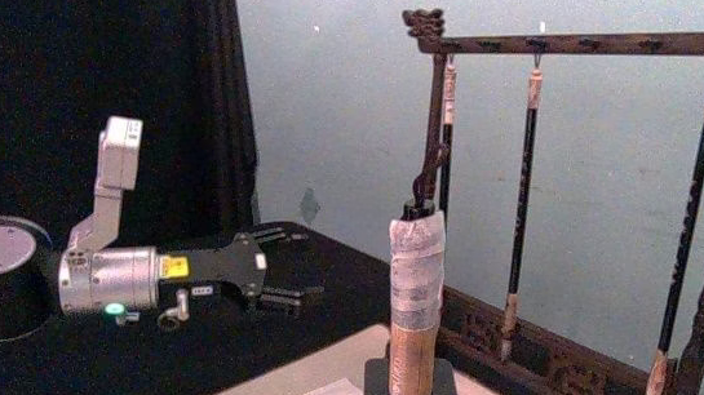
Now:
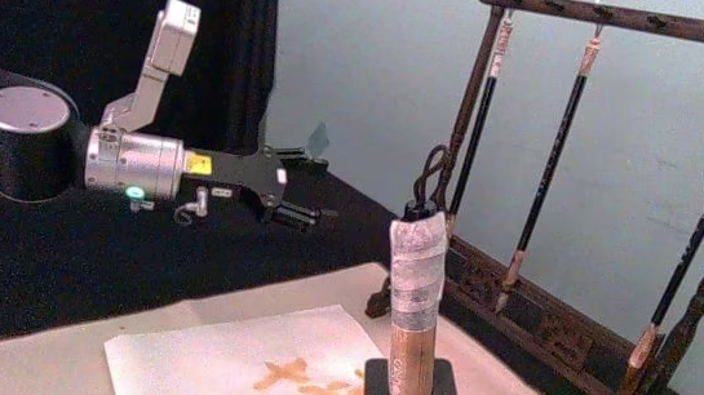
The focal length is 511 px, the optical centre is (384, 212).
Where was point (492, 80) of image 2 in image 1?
[448, 127]
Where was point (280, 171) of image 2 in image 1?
[259, 256]
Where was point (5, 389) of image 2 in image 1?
out of view
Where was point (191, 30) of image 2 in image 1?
[134, 144]
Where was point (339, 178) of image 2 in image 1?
[330, 240]
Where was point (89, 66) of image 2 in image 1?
[75, 179]
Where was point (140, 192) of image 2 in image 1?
[119, 308]
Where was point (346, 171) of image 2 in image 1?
[337, 229]
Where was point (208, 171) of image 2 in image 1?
[185, 271]
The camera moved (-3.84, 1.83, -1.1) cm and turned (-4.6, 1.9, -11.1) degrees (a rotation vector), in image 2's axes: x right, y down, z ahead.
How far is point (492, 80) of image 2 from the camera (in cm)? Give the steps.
Match in image 1: (448, 127)
Lens distortion: small
With the camera's turn undone = (448, 127) rotated by (4.6, -1.9, 11.1) degrees = (451, 97)
Shift in x = 451 - 492 = -41 px
Pixels from centre = 451 - 384 = 67 px
Depth = (focal length · move right - pixels from centre · move ahead) / shift = (511 · (-3.84) - 67 · (-1.1)) / (-41) = (-1962.24 - (-73.7)) / (-41) = -1888.54 / (-41) = 46.1 cm
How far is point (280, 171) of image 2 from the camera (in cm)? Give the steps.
Match in image 1: (259, 256)
Lens distortion: small
With the camera's turn undone = (259, 256) rotated by (4.6, -1.9, 11.1) degrees = (239, 189)
Shift in x = 239 - 280 = -41 px
Pixels from centre = 239 - 384 = -145 px
Depth = (focal length · move right - pixels from centre · move ahead) / shift = (511 · (-3.84) - (-145) · (-1.1)) / (-41) = (-1962.24 - 159.5) / (-41) = -2121.74 / (-41) = 51.7 cm
